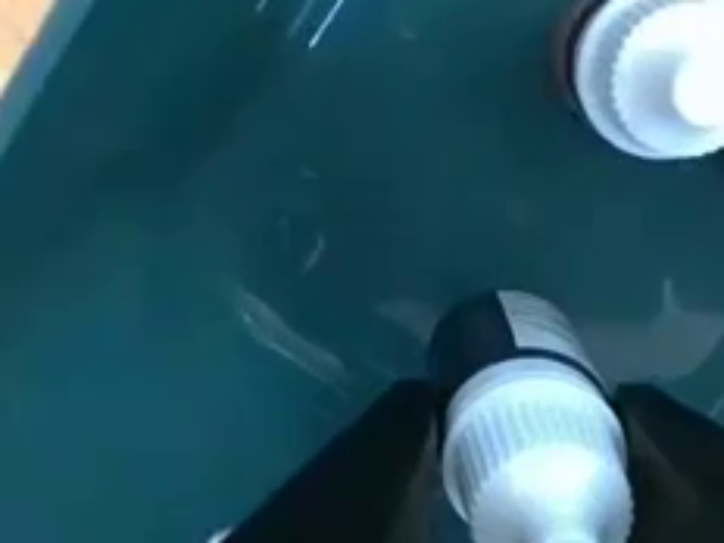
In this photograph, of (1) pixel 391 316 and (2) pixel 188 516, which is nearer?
(2) pixel 188 516

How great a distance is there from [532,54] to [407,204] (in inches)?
1.01

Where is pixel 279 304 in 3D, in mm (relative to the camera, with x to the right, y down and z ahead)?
(-11, 4, 142)

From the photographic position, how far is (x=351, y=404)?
0.471 ft

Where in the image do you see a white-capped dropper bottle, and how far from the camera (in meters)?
(535, 469), 0.087 meters

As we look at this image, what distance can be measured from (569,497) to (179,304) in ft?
0.202

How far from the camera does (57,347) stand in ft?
0.332

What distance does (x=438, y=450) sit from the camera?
100 millimetres

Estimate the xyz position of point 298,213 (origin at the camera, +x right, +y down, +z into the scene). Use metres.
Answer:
(-0.008, -0.008, 0.138)

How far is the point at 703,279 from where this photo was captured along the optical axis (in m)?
0.136

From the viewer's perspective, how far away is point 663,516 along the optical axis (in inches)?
3.42

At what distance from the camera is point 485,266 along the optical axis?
0.138m

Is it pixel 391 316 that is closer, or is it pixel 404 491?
pixel 404 491

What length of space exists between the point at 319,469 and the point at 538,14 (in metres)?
0.072

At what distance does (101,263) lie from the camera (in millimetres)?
112

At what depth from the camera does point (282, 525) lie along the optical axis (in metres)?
0.073

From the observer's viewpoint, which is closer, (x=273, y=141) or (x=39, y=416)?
(x=39, y=416)

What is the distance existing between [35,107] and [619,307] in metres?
0.087
